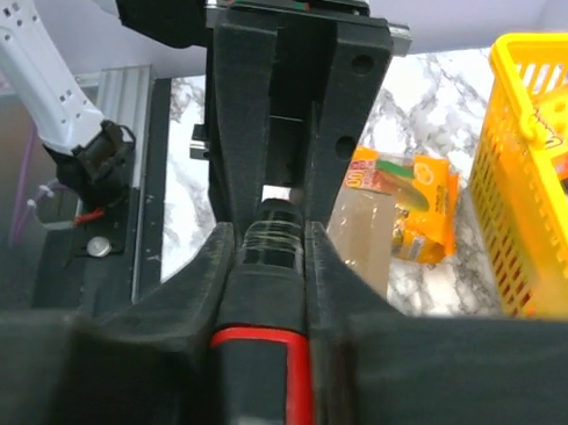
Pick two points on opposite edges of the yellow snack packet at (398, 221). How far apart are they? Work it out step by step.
Actual size ≈ 12.4 cm
Opposite edges: (394, 254), (407, 161)
Size in the image = sqrt((407 - 394)^2 + (254 - 161)^2) = 94 px
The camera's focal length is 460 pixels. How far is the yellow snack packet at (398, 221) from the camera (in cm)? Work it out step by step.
Depth = focal length * actual size / size in the image = 460 * 12.4 / 94 = 60.7 cm
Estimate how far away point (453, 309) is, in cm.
56.0
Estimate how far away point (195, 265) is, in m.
0.109
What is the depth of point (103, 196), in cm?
63.5
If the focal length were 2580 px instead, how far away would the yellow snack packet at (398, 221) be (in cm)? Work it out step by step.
Depth = focal length * actual size / size in the image = 2580 * 12.4 / 94 = 340.3 cm
